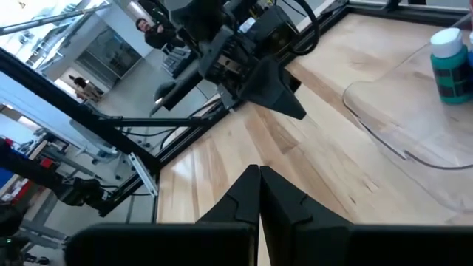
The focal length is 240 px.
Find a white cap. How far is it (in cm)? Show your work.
Position in the image: (446, 40)
Edge pixels: (444, 29), (449, 56)
Apparent size = sqrt((449 - 444)^2 + (56 - 29)^2) = 27 px
Real size: about 3.2 cm
Depth = focal length * real size / apparent size = 240 * 3.2 / 27 = 28.4 cm
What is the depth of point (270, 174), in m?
0.09
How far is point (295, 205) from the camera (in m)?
0.07
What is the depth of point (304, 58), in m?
0.65
